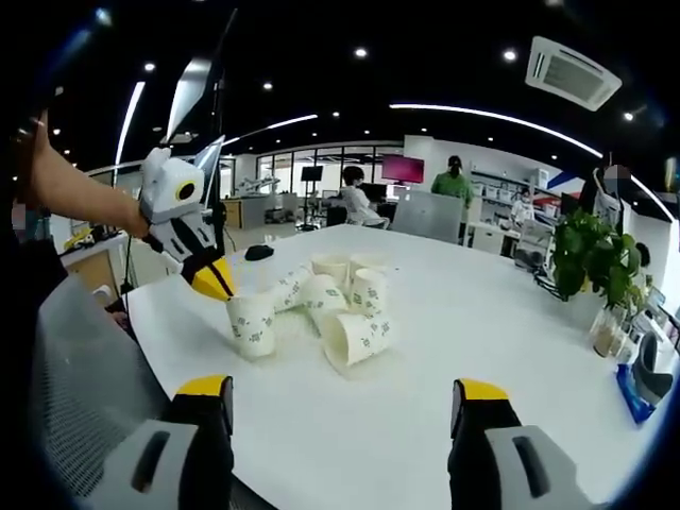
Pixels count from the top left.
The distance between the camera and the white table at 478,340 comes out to 0.33 m.
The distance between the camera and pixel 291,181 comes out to 5.39 m.
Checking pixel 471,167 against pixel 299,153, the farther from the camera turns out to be pixel 299,153.
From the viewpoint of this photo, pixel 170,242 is 0.21 m away.
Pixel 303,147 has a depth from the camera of 5.24 m.
